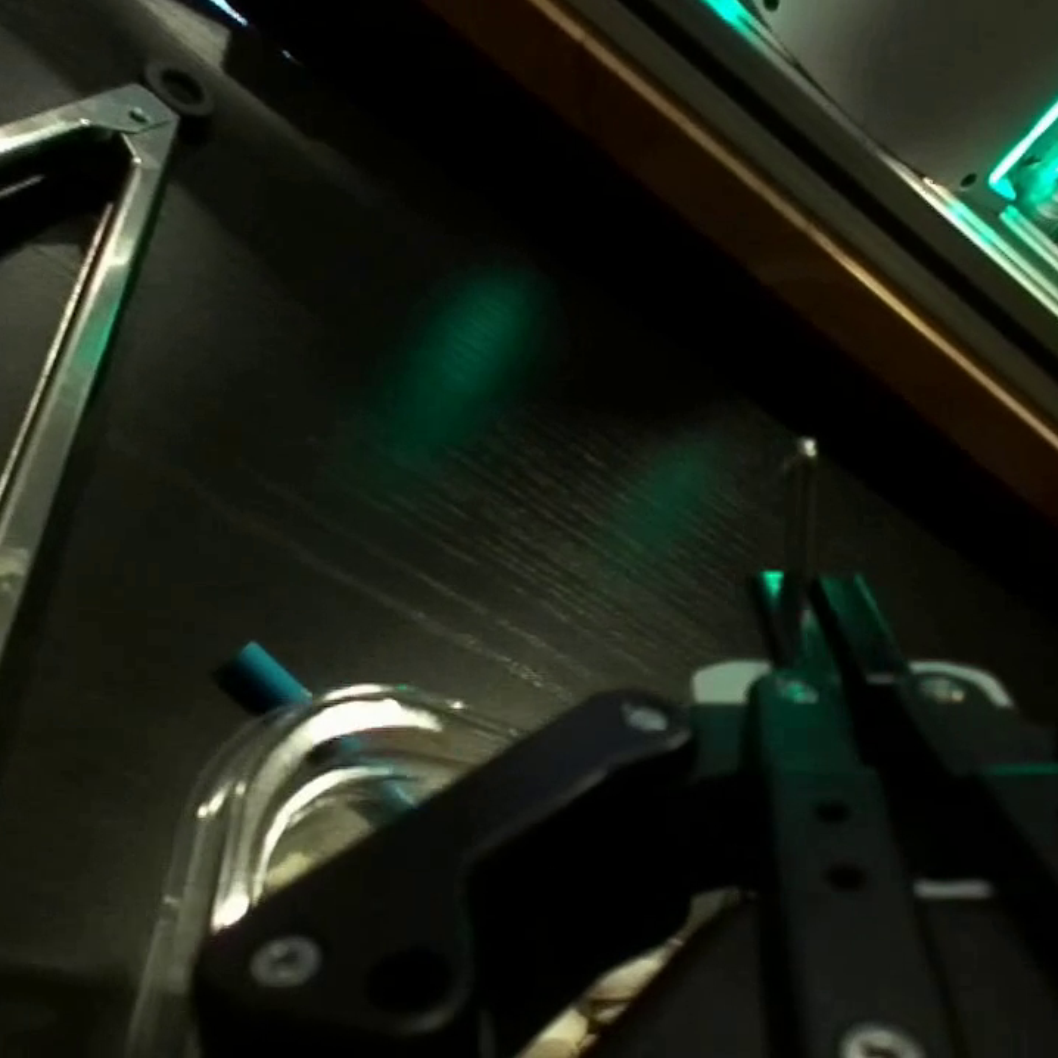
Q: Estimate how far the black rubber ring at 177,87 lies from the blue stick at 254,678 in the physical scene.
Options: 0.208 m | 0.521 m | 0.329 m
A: 0.208 m
